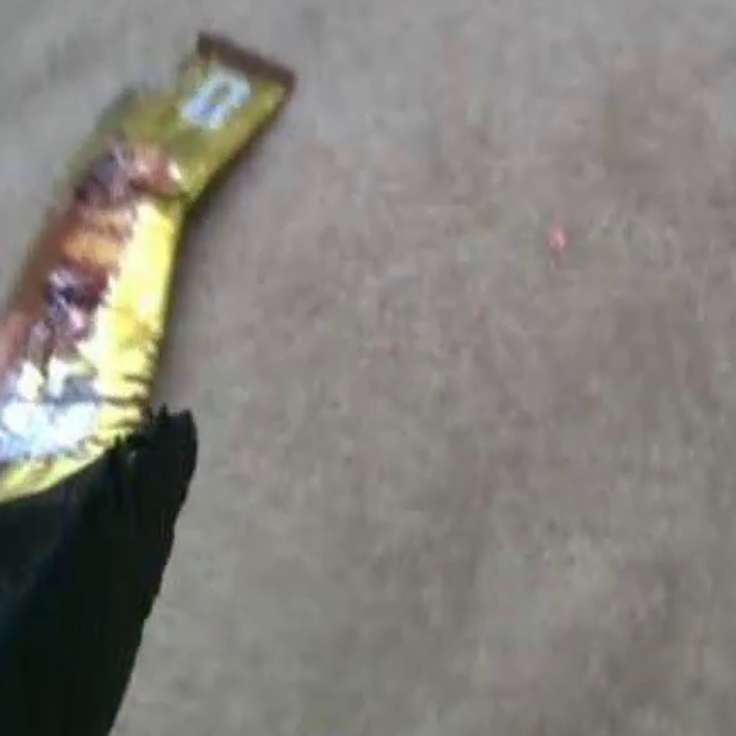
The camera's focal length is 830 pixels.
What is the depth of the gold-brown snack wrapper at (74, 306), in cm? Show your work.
Actual size ≈ 6.2 cm
Edge pixels: (15, 279), (161, 346)
Size in the image = sqrt((161 - 15)^2 + (346 - 279)^2) = 161 px
Depth = focal length * actual size / size in the image = 830 * 6.2 / 161 = 32.0 cm
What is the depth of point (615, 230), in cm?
33.6
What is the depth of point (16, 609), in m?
0.079
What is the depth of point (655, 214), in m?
0.339
